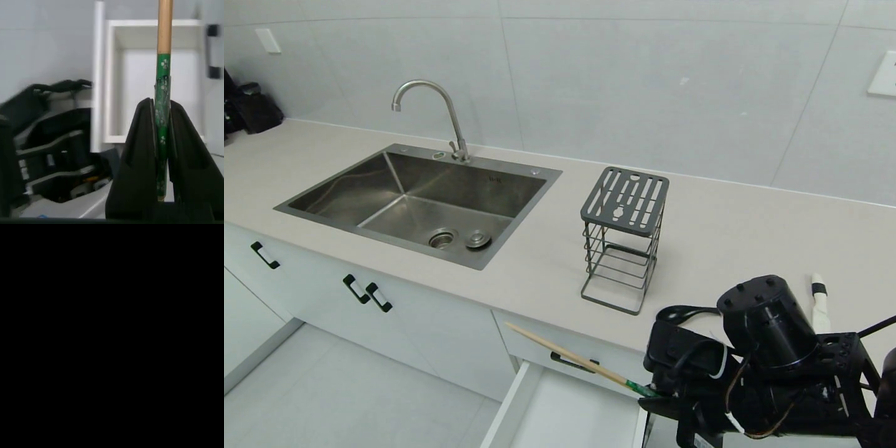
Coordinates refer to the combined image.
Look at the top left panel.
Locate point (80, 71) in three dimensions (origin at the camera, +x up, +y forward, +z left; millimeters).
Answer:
(218, 1141, 164)

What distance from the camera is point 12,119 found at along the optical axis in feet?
2.991

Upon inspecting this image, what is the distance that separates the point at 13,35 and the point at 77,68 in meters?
0.438

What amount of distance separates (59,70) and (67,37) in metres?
0.191

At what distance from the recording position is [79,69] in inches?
44.99

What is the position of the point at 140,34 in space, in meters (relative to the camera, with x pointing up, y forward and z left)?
(0.224, 0.580, -0.082)

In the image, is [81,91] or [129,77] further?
[81,91]

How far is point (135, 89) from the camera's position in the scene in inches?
26.04

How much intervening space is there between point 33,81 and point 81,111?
0.454 metres

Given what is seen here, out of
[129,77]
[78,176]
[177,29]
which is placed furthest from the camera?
[78,176]

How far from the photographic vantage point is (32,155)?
0.855 meters

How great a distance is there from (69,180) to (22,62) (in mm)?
735

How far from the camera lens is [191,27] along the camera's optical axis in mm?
522

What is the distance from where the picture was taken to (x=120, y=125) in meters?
0.664

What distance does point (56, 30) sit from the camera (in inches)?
47.27

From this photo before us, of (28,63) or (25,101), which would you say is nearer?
(25,101)
